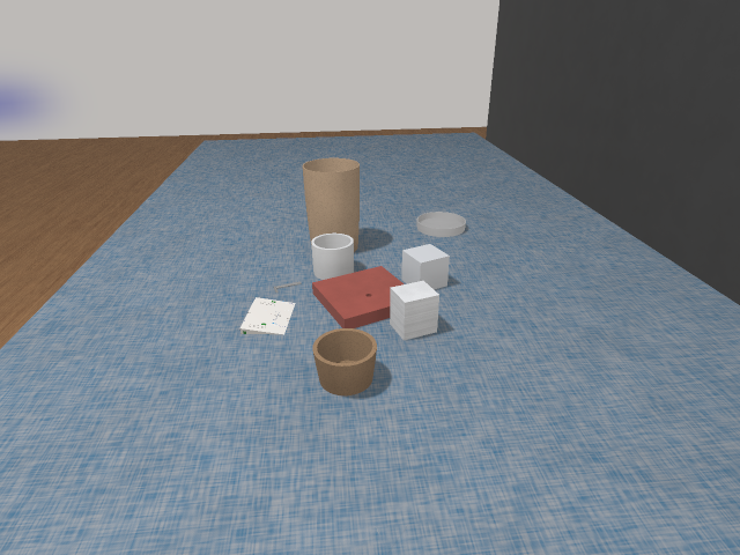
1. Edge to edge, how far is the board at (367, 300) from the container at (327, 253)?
1.7 cm
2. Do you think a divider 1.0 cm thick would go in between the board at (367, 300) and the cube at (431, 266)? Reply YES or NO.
YES
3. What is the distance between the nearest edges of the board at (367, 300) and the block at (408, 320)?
1.2 cm
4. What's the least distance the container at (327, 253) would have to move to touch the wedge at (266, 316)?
7.0 cm
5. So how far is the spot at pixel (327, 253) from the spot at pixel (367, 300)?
10.1 cm
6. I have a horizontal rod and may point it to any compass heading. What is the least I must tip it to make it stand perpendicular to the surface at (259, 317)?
81 deg
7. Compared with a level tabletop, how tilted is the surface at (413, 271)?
90 deg
